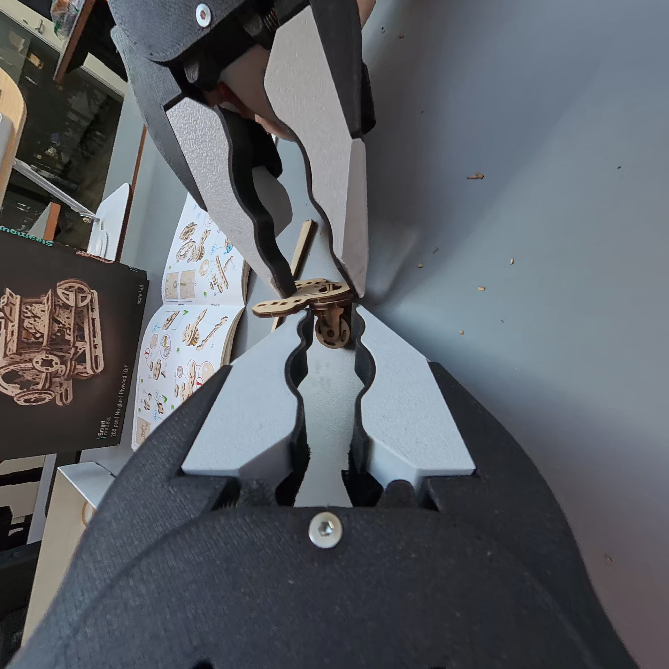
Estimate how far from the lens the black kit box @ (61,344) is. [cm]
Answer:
26.9cm
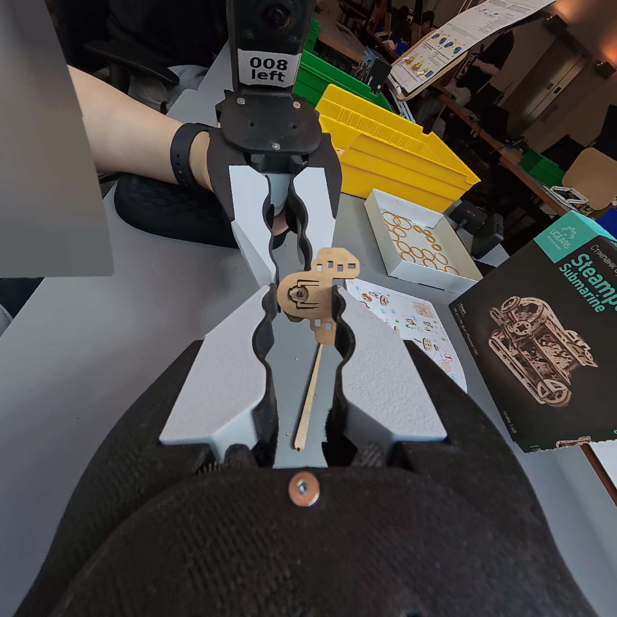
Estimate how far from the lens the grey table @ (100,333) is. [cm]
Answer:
19.5cm
